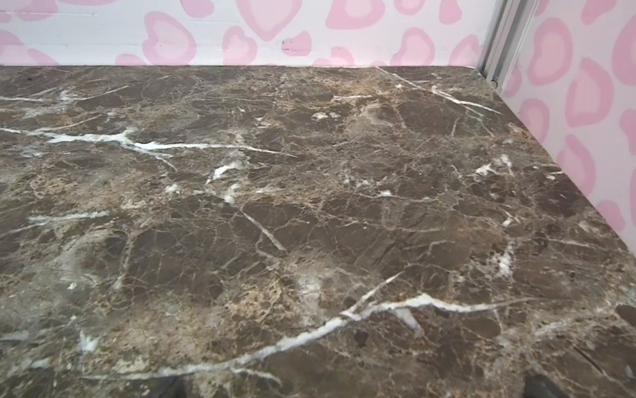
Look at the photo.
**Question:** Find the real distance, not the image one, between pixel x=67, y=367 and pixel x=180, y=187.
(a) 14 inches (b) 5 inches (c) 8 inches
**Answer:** (b) 5 inches

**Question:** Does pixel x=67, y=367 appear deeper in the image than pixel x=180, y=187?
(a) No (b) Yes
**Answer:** (a) No

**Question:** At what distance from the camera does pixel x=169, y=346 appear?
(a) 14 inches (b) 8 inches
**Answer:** (b) 8 inches

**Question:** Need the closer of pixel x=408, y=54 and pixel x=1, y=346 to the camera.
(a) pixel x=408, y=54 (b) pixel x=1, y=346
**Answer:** (b) pixel x=1, y=346

